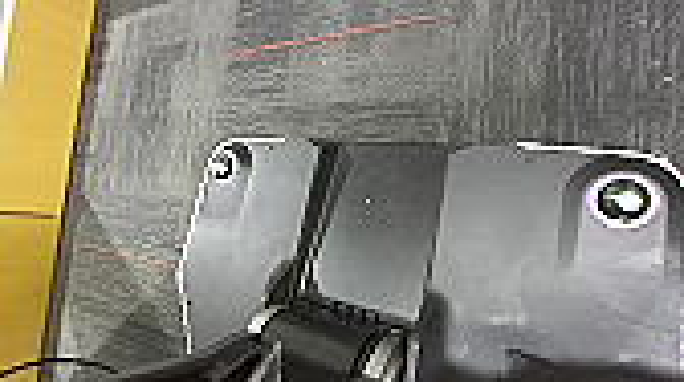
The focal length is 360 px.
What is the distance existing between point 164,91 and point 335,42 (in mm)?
626

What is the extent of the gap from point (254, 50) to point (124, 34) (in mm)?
661

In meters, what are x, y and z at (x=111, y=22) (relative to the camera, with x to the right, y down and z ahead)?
(-0.838, -0.657, 1.343)

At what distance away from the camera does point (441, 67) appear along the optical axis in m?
0.730

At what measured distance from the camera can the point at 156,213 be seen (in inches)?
43.44

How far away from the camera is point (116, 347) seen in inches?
44.15

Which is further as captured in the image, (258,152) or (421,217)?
(258,152)

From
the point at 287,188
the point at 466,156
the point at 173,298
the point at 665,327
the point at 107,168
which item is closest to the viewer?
the point at 665,327

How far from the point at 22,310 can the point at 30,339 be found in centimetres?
11.5

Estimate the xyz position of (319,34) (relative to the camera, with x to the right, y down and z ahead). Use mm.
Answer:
(-31, -400, 885)

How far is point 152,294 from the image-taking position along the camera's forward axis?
1069mm

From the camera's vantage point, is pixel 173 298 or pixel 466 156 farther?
pixel 173 298

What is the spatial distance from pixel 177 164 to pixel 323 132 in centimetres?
51.6

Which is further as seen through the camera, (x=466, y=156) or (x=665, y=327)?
(x=466, y=156)

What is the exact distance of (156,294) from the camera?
1061 mm

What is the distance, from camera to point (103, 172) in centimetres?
126.3

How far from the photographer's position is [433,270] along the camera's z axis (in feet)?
1.390

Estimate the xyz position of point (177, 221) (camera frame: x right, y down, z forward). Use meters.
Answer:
(-0.462, 0.081, 1.057)

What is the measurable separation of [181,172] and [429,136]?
0.742 m

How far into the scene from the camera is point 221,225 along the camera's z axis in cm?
58.4

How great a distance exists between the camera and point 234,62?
3.331 feet

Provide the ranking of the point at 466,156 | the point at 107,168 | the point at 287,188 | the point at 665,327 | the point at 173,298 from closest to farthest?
the point at 665,327
the point at 466,156
the point at 287,188
the point at 173,298
the point at 107,168

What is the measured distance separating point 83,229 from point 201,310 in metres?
0.997
